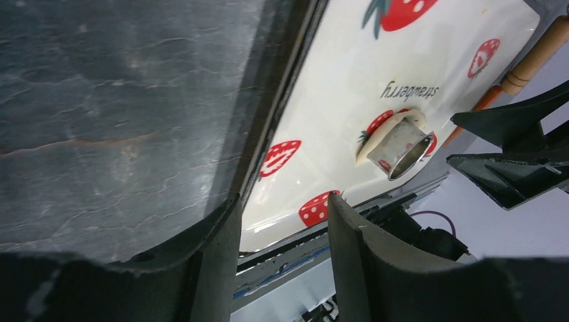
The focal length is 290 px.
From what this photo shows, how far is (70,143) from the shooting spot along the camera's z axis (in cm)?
11.7

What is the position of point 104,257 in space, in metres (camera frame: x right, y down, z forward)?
(-0.108, 0.058, 0.175)

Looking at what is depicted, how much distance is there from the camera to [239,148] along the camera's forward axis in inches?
7.13

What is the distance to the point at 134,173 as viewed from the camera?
5.73 inches

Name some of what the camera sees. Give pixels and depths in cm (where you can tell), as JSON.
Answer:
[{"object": "wooden roller", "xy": [537, 57], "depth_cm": 39.7}, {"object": "ring", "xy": [402, 144]}]

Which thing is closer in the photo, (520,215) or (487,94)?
(487,94)

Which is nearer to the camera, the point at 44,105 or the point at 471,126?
the point at 44,105

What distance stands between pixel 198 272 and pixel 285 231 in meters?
0.254

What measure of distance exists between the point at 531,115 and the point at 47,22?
0.432m

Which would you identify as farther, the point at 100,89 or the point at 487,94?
the point at 487,94

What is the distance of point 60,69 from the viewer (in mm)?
98

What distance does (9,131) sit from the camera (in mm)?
101

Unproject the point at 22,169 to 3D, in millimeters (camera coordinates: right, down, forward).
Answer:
(-101, 3, 112)

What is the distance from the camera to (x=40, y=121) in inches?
4.13

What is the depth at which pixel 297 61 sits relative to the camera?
0.499ft

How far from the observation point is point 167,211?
0.594 feet

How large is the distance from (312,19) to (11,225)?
0.163 m

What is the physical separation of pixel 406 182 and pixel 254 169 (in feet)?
1.341
